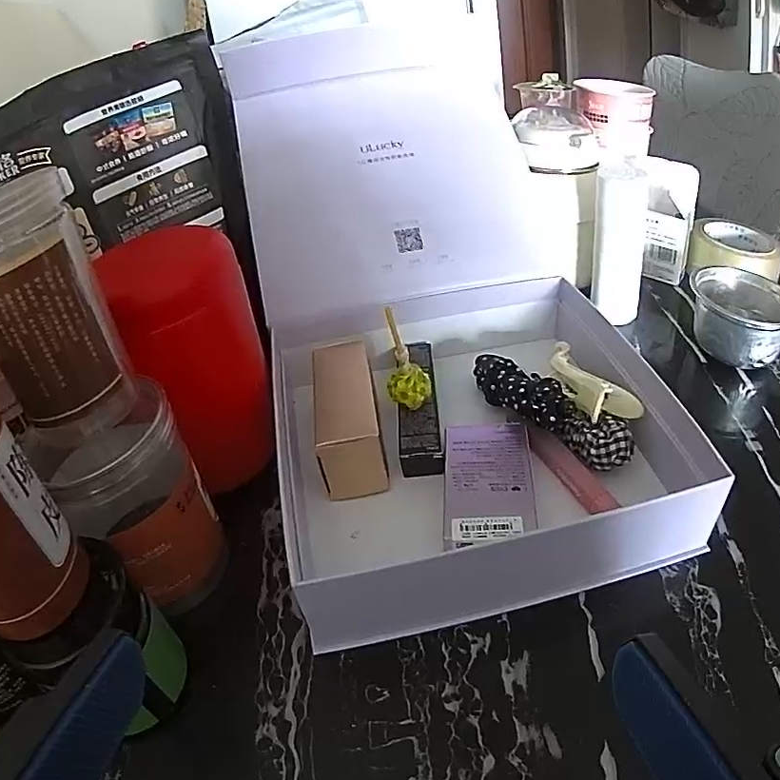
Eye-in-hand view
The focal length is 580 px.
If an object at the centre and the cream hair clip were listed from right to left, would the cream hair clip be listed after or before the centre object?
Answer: before
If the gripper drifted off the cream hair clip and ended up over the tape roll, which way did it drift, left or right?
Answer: right
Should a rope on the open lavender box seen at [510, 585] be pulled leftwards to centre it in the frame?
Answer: yes
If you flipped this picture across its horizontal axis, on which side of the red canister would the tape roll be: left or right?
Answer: right
